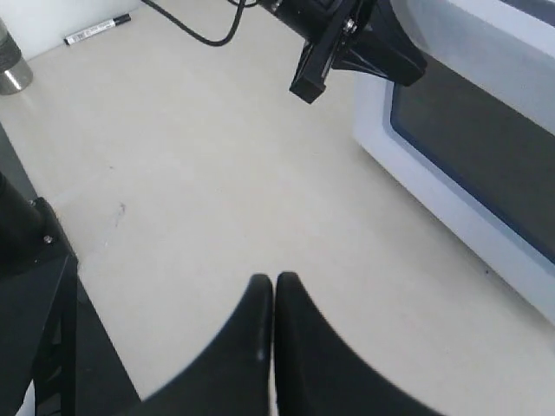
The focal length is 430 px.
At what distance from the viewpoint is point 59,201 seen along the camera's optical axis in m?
0.609

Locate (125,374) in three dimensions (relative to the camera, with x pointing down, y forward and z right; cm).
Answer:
(19.4, 45.4, -15.9)

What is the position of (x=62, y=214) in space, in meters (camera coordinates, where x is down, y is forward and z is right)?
(0.032, 0.593, -0.294)

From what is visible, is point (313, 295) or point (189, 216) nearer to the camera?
point (313, 295)

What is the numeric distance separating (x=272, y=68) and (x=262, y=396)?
0.702 meters

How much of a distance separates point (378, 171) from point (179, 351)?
0.324m

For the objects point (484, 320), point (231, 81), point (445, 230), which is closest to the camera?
point (484, 320)

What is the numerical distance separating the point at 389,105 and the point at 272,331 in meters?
0.448

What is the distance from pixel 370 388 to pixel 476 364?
0.401 meters

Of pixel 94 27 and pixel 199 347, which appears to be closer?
pixel 199 347

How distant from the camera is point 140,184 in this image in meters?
0.607

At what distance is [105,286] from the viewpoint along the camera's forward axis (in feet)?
1.689

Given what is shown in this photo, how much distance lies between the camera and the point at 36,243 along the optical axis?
52.7 cm

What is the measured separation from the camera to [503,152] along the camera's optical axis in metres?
0.396

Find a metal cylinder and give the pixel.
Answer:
(9, 65)

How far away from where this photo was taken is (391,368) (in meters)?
0.412

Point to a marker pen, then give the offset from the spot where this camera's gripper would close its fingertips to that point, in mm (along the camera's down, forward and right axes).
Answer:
(98, 29), offset (-361, 757, -361)

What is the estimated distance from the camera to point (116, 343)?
47.1 centimetres

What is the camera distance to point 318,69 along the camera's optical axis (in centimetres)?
30.0
